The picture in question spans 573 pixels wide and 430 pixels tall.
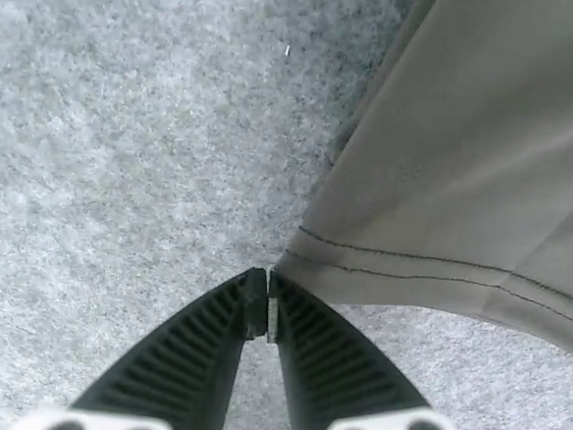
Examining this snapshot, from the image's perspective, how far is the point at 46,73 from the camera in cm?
15.9

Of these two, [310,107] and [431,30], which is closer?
[431,30]

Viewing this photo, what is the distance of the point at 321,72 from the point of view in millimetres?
155

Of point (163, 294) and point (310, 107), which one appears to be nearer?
point (310, 107)

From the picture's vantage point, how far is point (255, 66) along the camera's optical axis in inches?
6.08

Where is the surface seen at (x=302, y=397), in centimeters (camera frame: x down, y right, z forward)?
(3.6, 0.3, 8.8)

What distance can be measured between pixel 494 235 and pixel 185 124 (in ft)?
0.40

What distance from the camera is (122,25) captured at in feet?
0.49

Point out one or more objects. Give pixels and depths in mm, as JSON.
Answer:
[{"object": "beige-grey shirt", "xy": [461, 161], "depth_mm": 144}]

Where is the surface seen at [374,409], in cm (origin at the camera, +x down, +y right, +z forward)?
(3.6, 1.6, 8.2)

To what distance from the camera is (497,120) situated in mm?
135

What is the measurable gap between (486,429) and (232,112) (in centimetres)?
21.8

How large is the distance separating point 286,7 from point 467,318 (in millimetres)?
156

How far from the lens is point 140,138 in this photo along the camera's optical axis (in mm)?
170

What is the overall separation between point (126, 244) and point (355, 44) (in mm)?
126

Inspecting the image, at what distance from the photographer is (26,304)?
0.22m

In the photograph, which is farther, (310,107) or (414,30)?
(310,107)

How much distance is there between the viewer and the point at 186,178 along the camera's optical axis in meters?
0.18
